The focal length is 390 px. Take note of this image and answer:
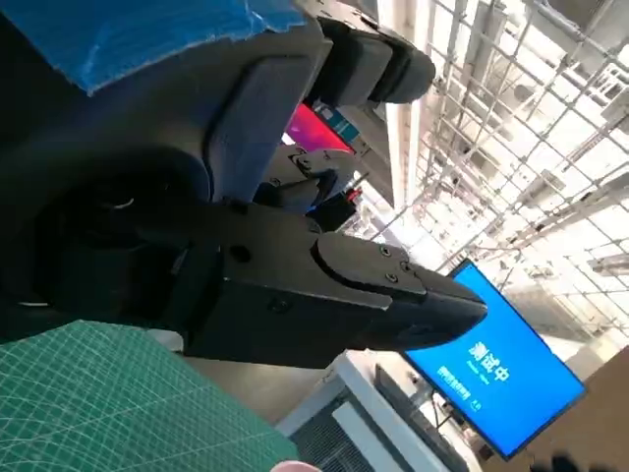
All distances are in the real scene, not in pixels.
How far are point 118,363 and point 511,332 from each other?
1058 mm

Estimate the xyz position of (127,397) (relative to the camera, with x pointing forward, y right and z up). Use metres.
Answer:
(0.351, -0.171, -0.146)

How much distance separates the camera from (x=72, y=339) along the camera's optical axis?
1.143 ft

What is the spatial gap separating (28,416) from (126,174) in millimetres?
296

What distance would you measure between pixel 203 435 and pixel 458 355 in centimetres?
87.3

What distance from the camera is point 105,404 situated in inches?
12.77

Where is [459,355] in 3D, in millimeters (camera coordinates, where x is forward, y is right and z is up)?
(1085, 414, -331)

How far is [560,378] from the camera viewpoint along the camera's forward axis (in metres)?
1.093

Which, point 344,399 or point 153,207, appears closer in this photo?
point 153,207

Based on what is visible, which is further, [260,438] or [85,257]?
[260,438]

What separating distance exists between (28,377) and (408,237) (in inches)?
179.21

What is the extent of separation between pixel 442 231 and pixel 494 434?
373.2 centimetres

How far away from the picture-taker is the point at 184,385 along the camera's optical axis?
43.6cm

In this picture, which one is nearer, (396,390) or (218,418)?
(218,418)

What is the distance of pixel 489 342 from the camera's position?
109.2cm

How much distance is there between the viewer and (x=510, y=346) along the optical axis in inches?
43.11

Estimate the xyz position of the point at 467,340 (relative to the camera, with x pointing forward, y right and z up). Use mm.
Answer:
(1087, 437, -290)

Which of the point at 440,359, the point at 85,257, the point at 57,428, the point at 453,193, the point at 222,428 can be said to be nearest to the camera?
the point at 85,257

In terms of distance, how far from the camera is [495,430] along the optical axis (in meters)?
1.086

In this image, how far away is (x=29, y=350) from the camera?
303 mm

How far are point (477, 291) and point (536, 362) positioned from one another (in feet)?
0.878

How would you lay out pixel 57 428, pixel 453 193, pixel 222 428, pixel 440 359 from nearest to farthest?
pixel 57 428
pixel 222 428
pixel 440 359
pixel 453 193

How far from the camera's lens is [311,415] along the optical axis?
1143 mm
